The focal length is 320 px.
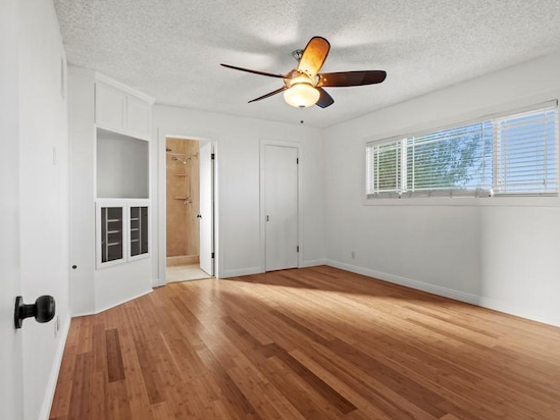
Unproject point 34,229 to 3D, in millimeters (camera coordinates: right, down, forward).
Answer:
(-1342, 111, 1773)

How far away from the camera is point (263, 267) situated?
565cm

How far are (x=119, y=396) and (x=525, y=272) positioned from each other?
388 centimetres

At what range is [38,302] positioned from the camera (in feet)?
2.39

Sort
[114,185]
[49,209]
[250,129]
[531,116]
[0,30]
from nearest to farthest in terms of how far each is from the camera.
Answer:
[0,30]
[49,209]
[531,116]
[114,185]
[250,129]

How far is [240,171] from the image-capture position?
5437 mm

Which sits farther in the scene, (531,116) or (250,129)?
(250,129)

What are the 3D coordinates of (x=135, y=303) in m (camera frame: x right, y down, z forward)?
(-1.77, 1.15, 3.92)

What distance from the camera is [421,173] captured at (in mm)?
4488

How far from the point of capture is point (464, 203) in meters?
3.87

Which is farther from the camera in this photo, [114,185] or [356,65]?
[114,185]

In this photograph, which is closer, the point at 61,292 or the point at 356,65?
the point at 61,292

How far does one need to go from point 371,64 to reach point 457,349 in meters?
2.89

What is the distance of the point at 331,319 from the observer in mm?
3309

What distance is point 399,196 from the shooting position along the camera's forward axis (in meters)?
4.79

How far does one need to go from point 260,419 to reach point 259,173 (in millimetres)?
4242

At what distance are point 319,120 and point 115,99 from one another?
10.7 ft

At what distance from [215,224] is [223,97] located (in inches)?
79.3

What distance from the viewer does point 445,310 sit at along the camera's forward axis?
11.6ft

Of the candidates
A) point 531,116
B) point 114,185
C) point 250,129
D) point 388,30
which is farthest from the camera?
point 250,129

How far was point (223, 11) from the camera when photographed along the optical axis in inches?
99.1

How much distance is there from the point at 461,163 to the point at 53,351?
452cm

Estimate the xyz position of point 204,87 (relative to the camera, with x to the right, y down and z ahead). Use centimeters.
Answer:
(-95, -156, 411)
